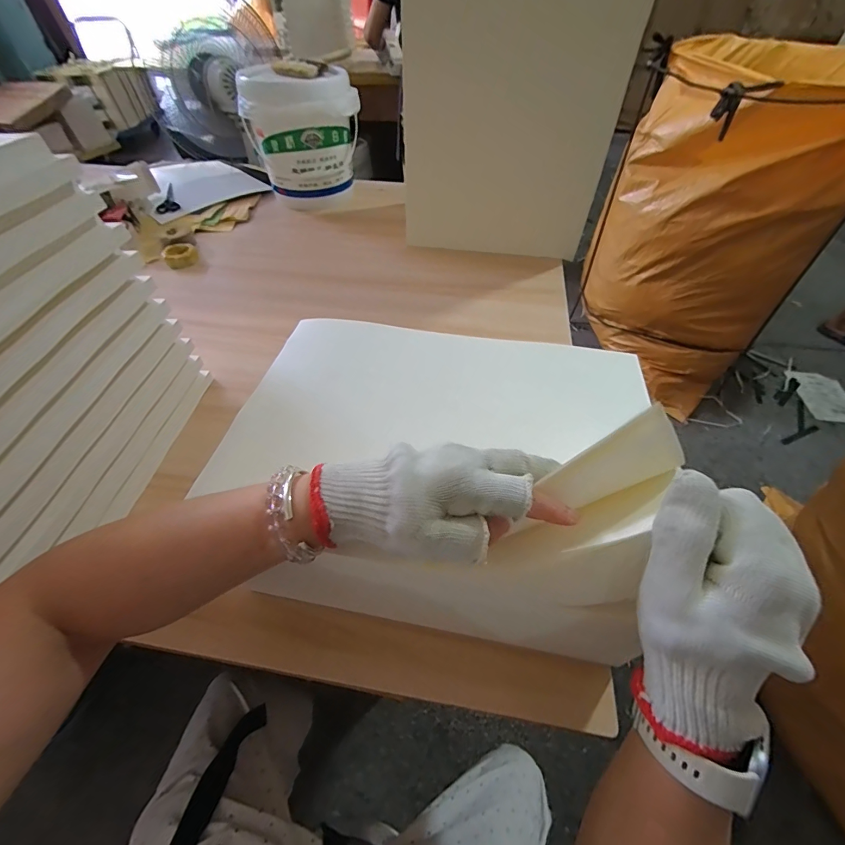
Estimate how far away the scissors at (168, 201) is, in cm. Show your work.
Edges: (169, 182), (169, 212)
Physical span across the view ≈ 7.7 cm
Apparent span = 212 − 182 = 30 px
Focal length ≈ 390 px
Distance = focal length × physical span ÷ apparent span = 390 × 7.7 ÷ 30 = 100.1 cm
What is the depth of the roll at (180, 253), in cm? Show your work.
Edges: (161, 255), (199, 255)
Physical span across the view ≈ 8.3 cm
Apparent span = 199 − 161 = 38 px
Distance = focal length × physical span ÷ apparent span = 390 × 8.3 ÷ 38 = 85.2 cm
